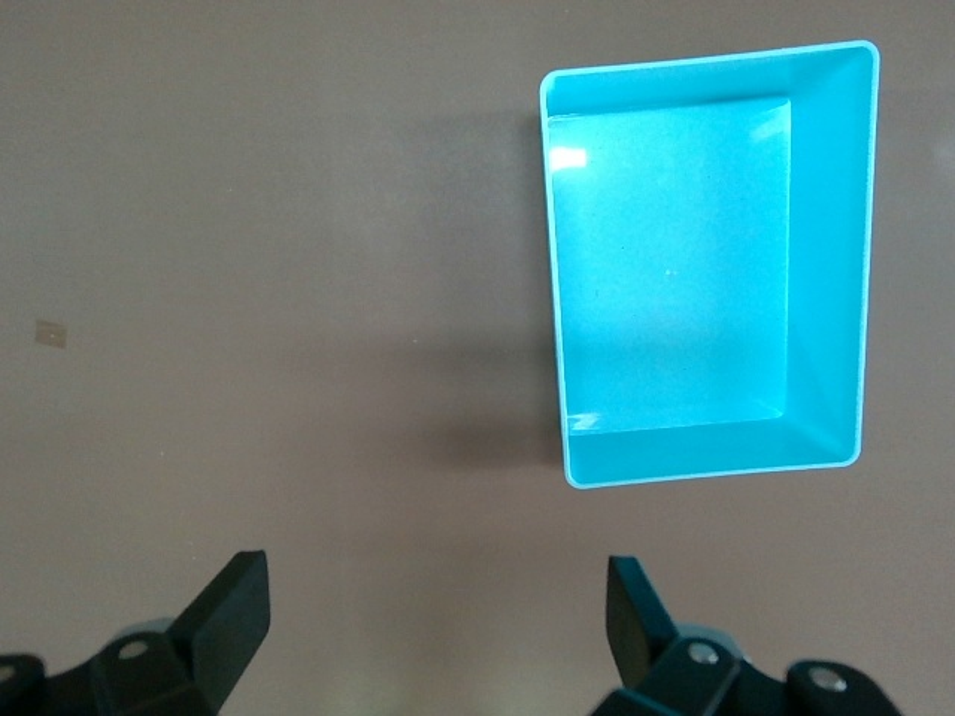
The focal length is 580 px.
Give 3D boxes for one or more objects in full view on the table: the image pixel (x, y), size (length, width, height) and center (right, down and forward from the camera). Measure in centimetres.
- blue plastic bin: [711, 218]; [32.1, 23.0, 9.9]; [18.3, -6.7, 48.4] cm

